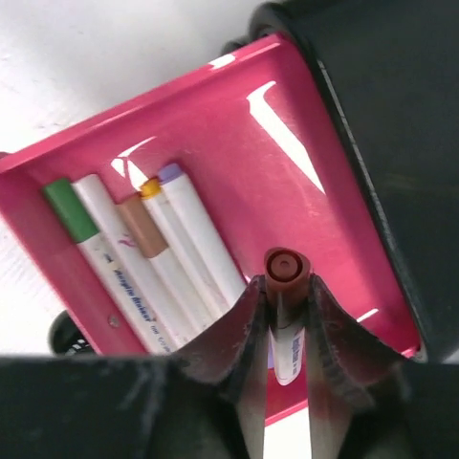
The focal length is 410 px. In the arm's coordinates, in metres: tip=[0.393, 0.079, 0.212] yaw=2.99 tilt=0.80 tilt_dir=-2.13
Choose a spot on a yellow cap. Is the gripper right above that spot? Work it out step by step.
Yellow cap: pixel (151, 188)
Where the gripper would land: (236, 246)
Offset right in the picture: about -0.040 m
Offset up in the picture: about 0.031 m
Picture right, in the arm's axes = (cos(yaw), sin(yaw)) = (cos(2.99), sin(2.99)) = (-0.989, 0.151)
Picture up, in the arm's axes = (-sin(yaw), cos(yaw)) = (-0.151, -0.989)
Move = offset right * picture right + offset up * picture up = -0.040 * (-0.989, 0.151) + 0.031 * (-0.151, -0.989) = (0.035, -0.037) m
New position = tip + move = (0.393, 0.079) + (0.035, -0.037) = (0.428, 0.042) m
Distance to move = sqrt(0.035^2 + (-0.037)^2) = 0.051 m
Lined up (within 0.02 m)? 0.051 >= 0.02, so no
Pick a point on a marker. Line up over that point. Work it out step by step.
Marker: pixel (176, 185)
Where the gripper would land: (236, 246)
Offset right in the picture: about -0.029 m
Offset up in the picture: about 0.033 m
Picture right, in the arm's axes = (cos(yaw), sin(yaw)) = (cos(2.99), sin(2.99)) = (-0.989, 0.151)
Picture up, in the arm's axes = (-sin(yaw), cos(yaw)) = (-0.151, -0.989)
Move = offset right * picture right + offset up * picture up = -0.029 * (-0.989, 0.151) + 0.033 * (-0.151, -0.989) = (0.024, -0.037) m
New position = tip + move = (0.393, 0.079) + (0.024, -0.037) = (0.417, 0.042) m
Distance to move = sqrt(0.024^2 + (-0.037)^2) = 0.044 m
Lined up already (within 0.02 m)? 0.044 >= 0.02, so no
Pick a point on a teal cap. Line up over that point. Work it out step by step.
Teal cap: pixel (69, 209)
Where the gripper would land: (236, 246)
Offset right in the picture: about -0.077 m
Offset up in the picture: about 0.023 m
Picture right, in the arm's axes = (cos(yaw), sin(yaw)) = (cos(2.99), sin(2.99)) = (-0.989, 0.151)
Picture up, in the arm's axes = (-sin(yaw), cos(yaw)) = (-0.151, -0.989)
Move = offset right * picture right + offset up * picture up = -0.077 * (-0.989, 0.151) + 0.023 * (-0.151, -0.989) = (0.073, -0.034) m
New position = tip + move = (0.393, 0.079) + (0.073, -0.034) = (0.466, 0.045) m
Distance to move = sqrt(0.073^2 + (-0.034)^2) = 0.081 m
Lined up already (within 0.02 m)? 0.081 >= 0.02, so no
